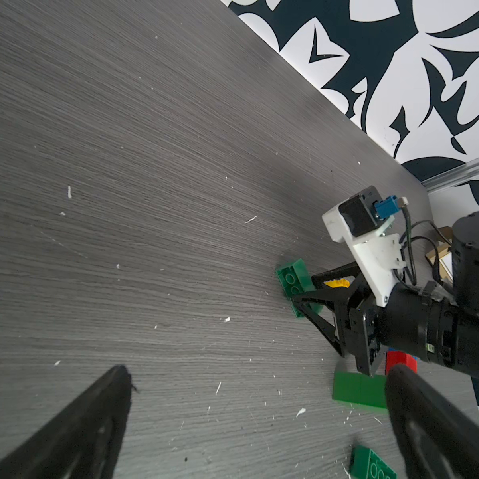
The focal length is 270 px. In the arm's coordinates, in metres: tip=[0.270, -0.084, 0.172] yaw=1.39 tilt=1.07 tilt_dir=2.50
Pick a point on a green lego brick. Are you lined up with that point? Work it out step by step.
Green lego brick: pixel (365, 454)
Where the gripper would land if lowered straight down: (127, 372)
Offset right in the image ≈ 0.277 m
Offset up in the image ≈ -0.087 m
Image right, in the arm's axes = (cos(yaw), sin(yaw)) = (cos(1.39), sin(1.39)) = (0.180, 0.984)
Image up, in the arm's axes = (-sin(yaw), cos(yaw)) = (-0.984, 0.180)
Move = offset right × image right + offset up × image up = 0.277 × (0.180, 0.984) + (-0.087) × (-0.984, 0.180) = (0.135, 0.257) m
New position = tip + move = (0.270, -0.084) + (0.135, 0.257) = (0.405, 0.173) m
Length of the move = √(0.135² + 0.257²) = 0.290 m
Lined up (within 0.02 m)? 0.290 ≥ 0.02, so no
